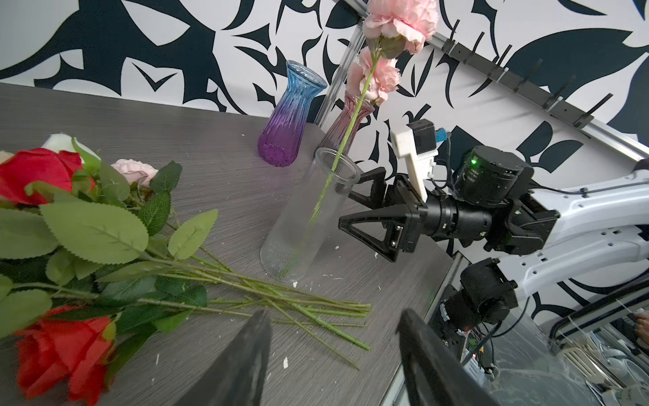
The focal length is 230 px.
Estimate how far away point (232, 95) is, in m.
0.69
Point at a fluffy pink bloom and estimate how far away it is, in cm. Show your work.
Pixel: (409, 19)
Edges: (363, 27), (436, 27)
Span in pixels = 436 − 363 = 73 px
Physical span ≈ 7.3 cm
Depth = focal length × physical span ÷ span in pixels = 230 × 7.3 ÷ 73 = 23.0 cm
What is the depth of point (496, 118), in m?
0.65
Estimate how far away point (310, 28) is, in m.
0.73
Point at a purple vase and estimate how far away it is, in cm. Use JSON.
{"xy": [280, 138], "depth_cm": 56.0}
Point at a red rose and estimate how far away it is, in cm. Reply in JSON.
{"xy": [64, 348], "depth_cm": 17.4}
